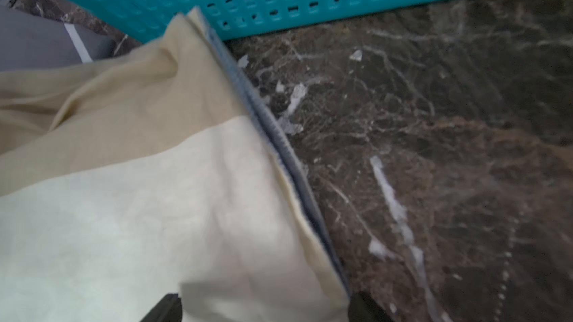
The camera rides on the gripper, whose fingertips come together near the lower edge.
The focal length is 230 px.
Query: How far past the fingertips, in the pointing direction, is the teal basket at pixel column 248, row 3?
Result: 0.09 m
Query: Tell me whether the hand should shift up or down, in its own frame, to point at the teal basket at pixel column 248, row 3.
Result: up
